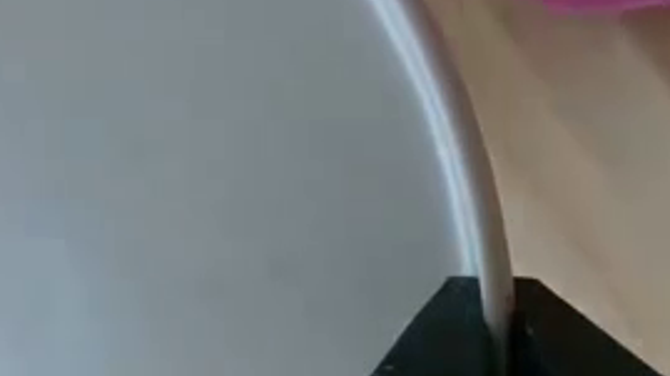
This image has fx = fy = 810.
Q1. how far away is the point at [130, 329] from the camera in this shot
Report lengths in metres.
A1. around 0.153 metres

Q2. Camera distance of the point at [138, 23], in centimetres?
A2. around 13.9 centimetres

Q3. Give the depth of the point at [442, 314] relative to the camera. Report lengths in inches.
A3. around 3.6 inches

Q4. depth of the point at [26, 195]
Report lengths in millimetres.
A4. around 161 millimetres

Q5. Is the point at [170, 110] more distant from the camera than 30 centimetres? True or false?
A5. false

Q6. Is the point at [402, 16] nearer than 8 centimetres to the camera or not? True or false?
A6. false

